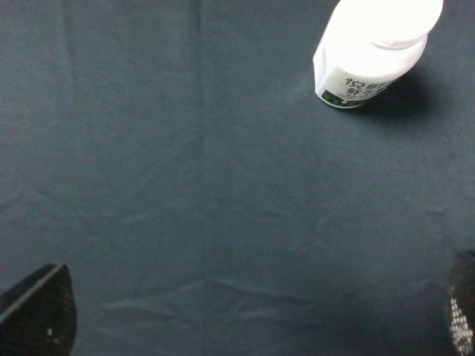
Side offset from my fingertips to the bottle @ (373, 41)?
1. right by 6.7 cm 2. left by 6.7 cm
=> 1
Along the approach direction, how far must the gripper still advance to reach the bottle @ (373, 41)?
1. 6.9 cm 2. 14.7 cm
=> 2
